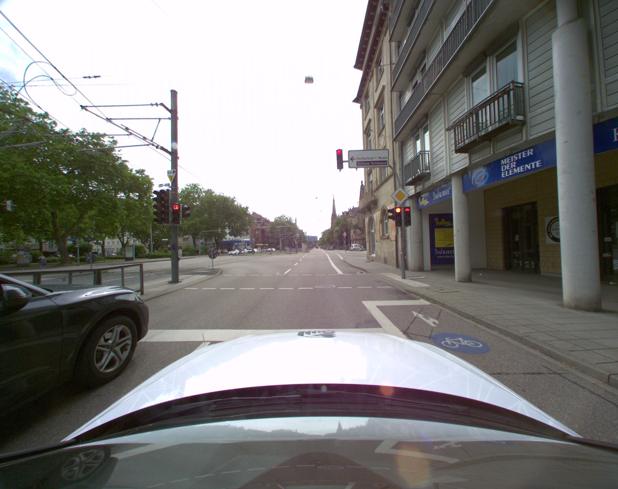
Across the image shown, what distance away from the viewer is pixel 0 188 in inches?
880

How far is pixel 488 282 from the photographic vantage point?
7983 mm

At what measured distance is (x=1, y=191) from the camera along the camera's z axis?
22.5 meters

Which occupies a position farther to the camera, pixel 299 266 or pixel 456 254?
pixel 299 266

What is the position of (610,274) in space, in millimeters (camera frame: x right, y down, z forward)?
(11103, 1161, 8638)

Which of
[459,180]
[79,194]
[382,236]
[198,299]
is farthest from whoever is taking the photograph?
[79,194]

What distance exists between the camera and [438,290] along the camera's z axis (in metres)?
6.89

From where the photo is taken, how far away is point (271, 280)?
10.00 meters

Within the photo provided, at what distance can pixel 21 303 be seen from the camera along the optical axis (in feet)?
5.92

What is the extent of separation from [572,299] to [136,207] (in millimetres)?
45160

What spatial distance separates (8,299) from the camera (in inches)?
69.4

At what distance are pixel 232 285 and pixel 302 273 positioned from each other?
13.2ft

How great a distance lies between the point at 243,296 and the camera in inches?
275

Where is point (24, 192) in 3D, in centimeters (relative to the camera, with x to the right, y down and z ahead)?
(-3067, -526, 2458)

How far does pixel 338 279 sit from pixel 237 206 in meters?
68.1

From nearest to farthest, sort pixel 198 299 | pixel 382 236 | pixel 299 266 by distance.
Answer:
1. pixel 198 299
2. pixel 382 236
3. pixel 299 266

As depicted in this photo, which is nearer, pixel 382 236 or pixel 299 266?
pixel 382 236

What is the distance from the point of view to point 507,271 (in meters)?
10.4

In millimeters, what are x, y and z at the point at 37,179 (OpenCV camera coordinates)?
(-27914, -6307, 23410)

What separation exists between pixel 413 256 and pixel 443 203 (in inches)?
125

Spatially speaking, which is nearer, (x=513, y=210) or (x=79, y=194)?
(x=513, y=210)

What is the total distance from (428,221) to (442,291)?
651 cm

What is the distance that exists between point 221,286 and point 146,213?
39724mm
